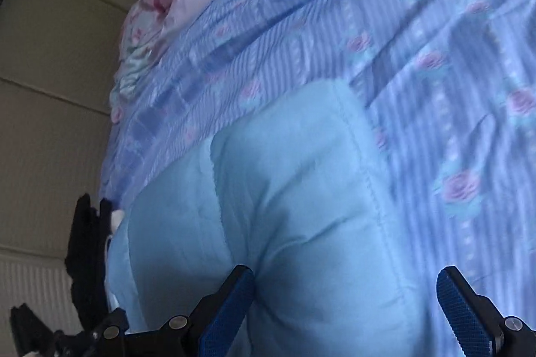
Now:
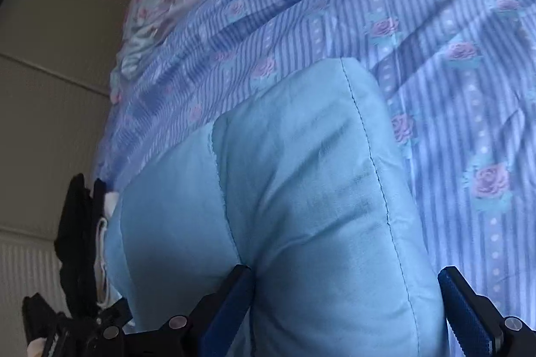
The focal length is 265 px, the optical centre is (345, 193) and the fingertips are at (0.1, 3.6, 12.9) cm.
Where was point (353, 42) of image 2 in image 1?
[329, 60]
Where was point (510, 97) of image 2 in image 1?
[478, 102]
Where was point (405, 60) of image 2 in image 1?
[376, 75]
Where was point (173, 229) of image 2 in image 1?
[172, 237]
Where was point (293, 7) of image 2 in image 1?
[275, 27]
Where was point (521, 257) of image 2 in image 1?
[495, 258]
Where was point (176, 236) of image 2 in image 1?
[175, 244]
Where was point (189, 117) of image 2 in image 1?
[185, 137]
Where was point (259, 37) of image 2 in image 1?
[245, 59]
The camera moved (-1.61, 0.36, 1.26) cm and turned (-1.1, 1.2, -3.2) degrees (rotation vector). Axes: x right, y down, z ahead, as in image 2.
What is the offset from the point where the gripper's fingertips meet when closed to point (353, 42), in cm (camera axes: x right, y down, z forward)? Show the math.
Match in image 1: (329, 60)
Lens distortion: too large to triangulate
Estimated depth ≈ 17.1 cm
Right of the camera ≈ 0.6 cm
Down from the camera ≈ -11.0 cm
Offset = (right, down, depth) - fingertips = (0.6, -11.0, 17.1) - (0.1, 3.6, 12.9) = (0.5, -14.6, 4.2) cm
Between the fingers? no
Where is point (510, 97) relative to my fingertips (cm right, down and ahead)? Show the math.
Match in image 1: (478, 102)
Lens distortion: too large to triangulate
Estimated depth ≈ 12.4 cm
Right of the camera ≈ 9.5 cm
Down from the camera ≈ -5.6 cm
Offset = (right, down, depth) - fingertips = (9.5, -5.6, 12.4) - (0.1, 3.6, 12.9) = (9.4, -9.2, -0.5) cm
Between the fingers? no
